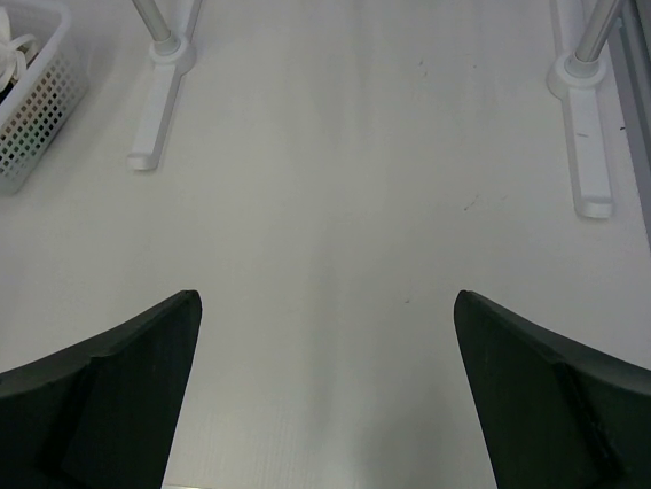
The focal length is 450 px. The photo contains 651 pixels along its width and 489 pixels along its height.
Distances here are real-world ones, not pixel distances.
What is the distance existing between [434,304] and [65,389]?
40.5cm

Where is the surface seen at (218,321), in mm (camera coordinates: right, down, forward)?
(-112, 81, 471)

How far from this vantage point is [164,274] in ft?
1.638

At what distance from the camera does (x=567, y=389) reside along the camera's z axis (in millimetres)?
79

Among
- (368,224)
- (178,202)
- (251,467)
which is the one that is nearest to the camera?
(251,467)

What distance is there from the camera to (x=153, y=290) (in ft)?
1.620

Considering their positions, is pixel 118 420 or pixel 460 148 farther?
pixel 460 148

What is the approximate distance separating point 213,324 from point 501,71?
45.2cm

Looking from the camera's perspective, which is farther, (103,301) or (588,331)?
(103,301)

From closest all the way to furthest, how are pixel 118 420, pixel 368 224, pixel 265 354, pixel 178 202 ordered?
pixel 118 420 < pixel 265 354 < pixel 368 224 < pixel 178 202

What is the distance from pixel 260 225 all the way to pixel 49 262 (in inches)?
10.02

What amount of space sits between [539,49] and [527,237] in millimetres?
256

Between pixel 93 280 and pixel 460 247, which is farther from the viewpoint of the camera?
pixel 93 280

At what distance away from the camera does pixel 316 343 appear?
450 mm

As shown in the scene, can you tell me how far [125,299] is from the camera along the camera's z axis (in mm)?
495

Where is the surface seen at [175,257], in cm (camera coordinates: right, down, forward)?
(-16.8, 1.5, 50.6)

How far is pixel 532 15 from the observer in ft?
1.875

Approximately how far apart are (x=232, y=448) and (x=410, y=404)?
6.83 inches

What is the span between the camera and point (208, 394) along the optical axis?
44.4 centimetres

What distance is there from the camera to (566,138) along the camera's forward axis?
496 millimetres

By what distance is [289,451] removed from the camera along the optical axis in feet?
1.364

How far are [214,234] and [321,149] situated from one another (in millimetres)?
160

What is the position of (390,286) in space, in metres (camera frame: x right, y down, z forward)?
(0.067, 0.043, 0.462)
